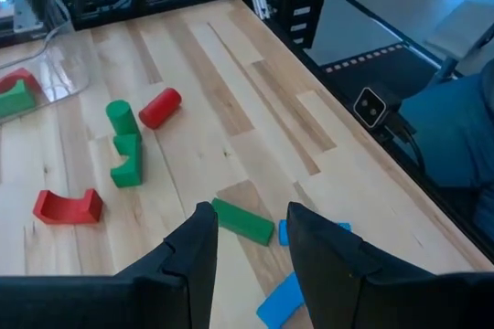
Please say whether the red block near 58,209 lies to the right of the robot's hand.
No.
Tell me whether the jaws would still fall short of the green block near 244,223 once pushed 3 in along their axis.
Yes.
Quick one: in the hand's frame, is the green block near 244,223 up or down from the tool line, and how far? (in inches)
Down 4.3 in.
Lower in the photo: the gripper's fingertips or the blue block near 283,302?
The blue block near 283,302.
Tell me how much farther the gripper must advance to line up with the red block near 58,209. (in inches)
7.8 in.
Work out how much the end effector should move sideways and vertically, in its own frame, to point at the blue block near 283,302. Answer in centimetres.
Right 4.4 cm; down 15.5 cm.
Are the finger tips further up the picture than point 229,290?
Yes.
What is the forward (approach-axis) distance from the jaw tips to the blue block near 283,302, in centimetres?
11.8 cm.
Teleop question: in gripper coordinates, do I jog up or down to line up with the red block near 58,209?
Down.
